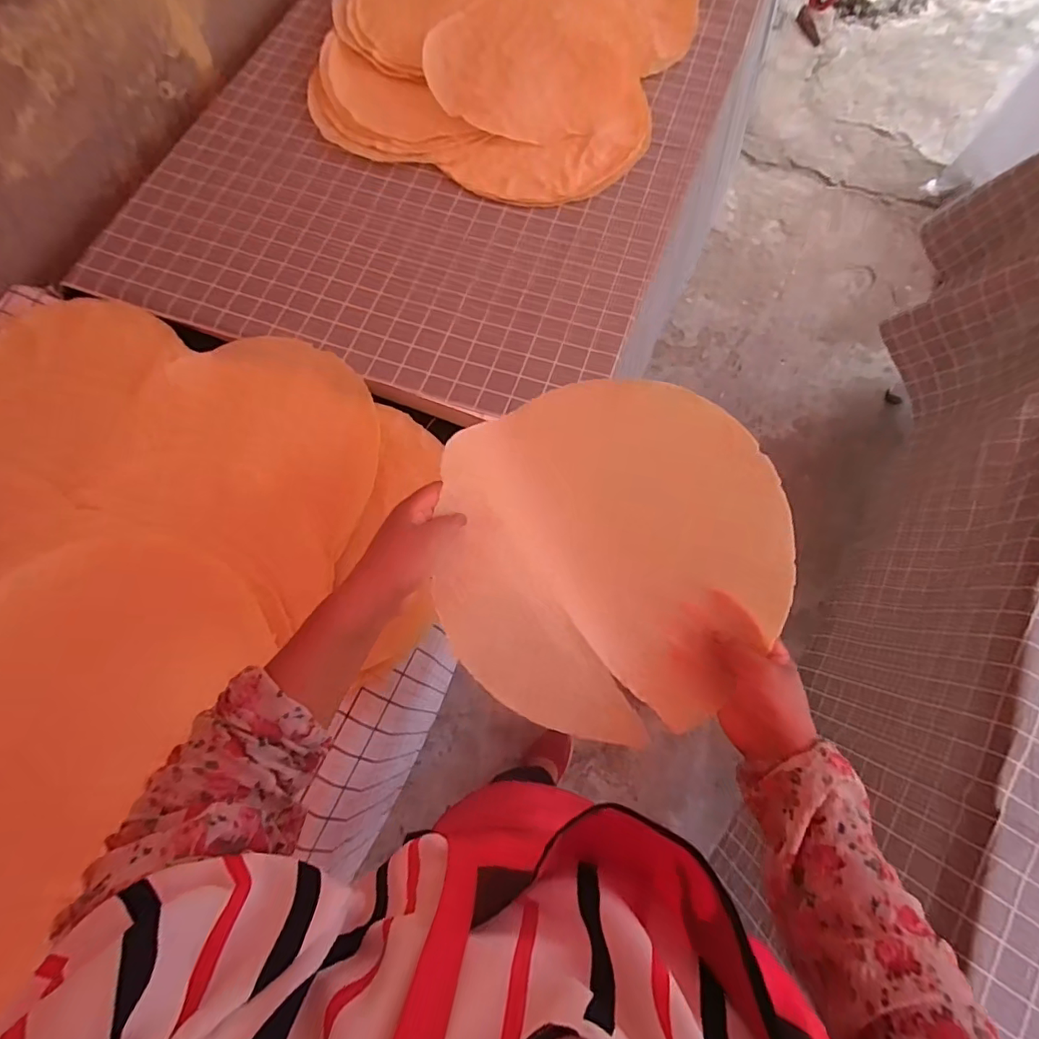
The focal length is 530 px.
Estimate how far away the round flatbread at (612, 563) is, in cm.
50.1
